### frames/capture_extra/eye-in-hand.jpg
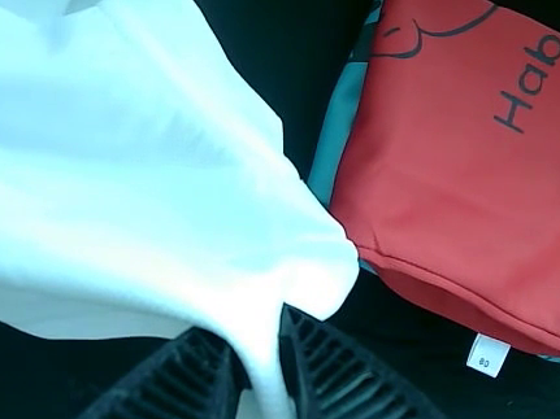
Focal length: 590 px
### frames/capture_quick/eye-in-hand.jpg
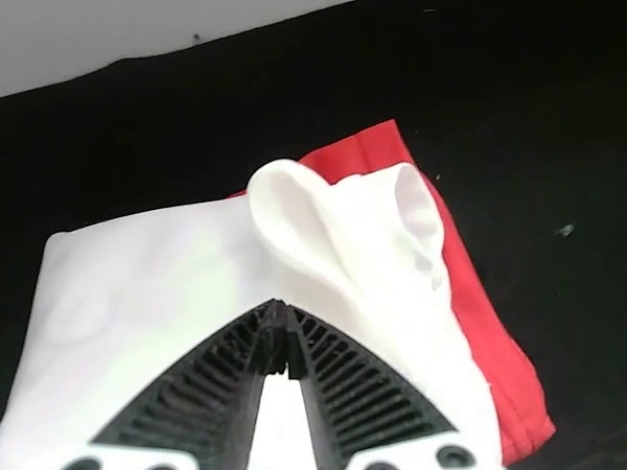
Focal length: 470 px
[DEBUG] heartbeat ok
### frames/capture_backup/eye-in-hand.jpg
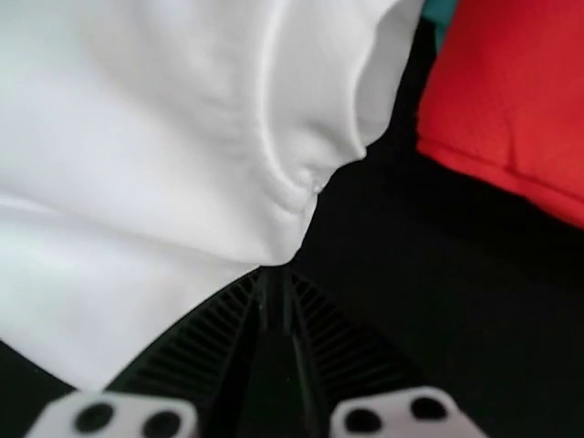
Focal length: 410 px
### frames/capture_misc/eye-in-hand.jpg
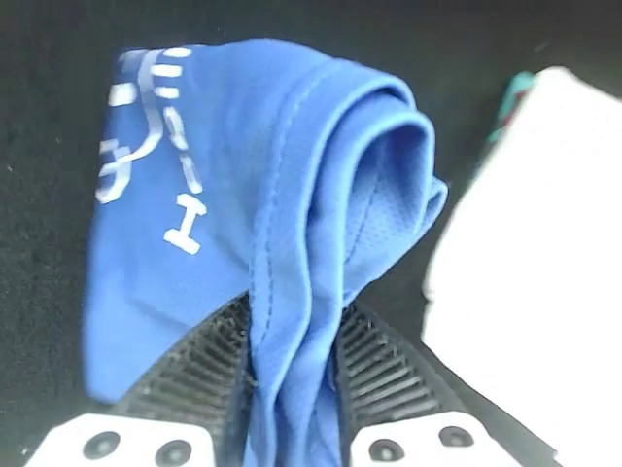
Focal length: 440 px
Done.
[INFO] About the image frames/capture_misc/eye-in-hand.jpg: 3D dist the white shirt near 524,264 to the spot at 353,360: 14 centimeters
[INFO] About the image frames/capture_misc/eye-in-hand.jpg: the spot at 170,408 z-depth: 8 centimeters
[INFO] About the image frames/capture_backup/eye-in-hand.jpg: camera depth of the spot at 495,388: 17 centimeters
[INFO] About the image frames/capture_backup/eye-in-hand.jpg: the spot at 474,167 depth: 9 centimeters
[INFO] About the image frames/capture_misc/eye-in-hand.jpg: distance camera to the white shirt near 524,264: 21 centimeters
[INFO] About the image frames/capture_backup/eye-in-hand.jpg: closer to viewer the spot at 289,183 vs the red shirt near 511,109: The red shirt near 511,109
